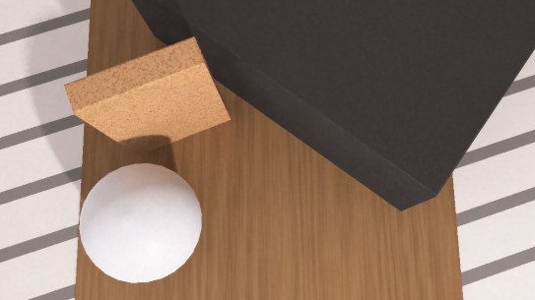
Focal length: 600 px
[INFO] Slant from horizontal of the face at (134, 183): 36°
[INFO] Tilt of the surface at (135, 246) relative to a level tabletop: 25°
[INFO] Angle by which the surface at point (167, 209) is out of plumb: 53°
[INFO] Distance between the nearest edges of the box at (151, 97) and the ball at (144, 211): 1.1 cm
